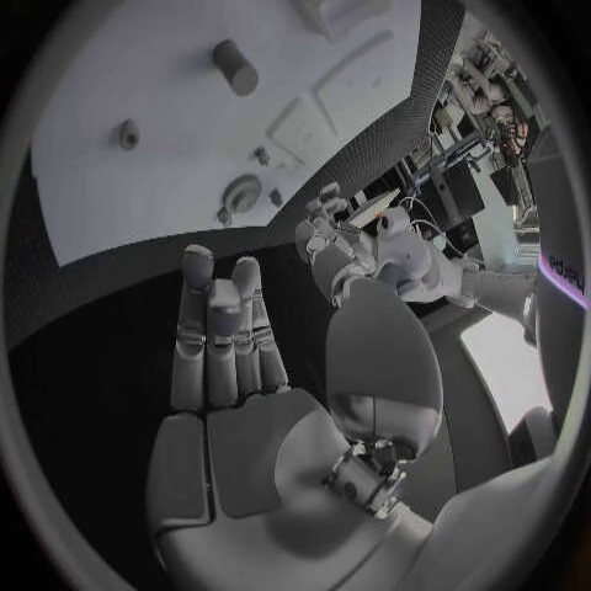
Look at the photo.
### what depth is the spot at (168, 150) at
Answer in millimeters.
101 millimeters.

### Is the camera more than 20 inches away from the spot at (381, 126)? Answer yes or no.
No.

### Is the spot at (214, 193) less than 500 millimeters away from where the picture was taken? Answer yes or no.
Yes.

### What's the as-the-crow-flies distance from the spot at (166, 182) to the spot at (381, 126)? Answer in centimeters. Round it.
38 centimeters.

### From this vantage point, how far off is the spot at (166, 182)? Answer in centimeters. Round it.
13 centimeters.

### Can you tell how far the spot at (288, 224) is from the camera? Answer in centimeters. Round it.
52 centimeters.

